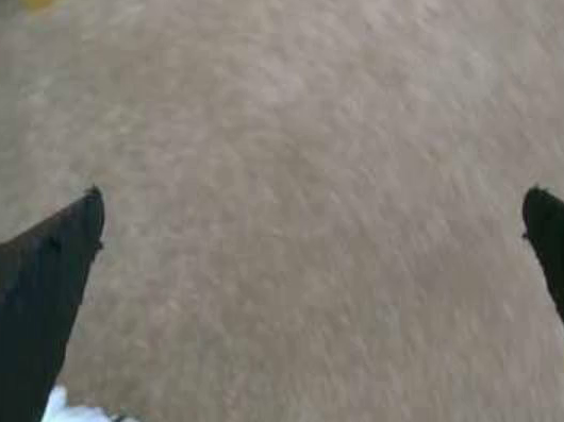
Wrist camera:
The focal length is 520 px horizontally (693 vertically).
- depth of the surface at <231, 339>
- 35.1 centimeters
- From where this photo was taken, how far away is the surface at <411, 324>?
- 35.9 centimeters
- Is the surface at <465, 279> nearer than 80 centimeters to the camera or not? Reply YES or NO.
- YES
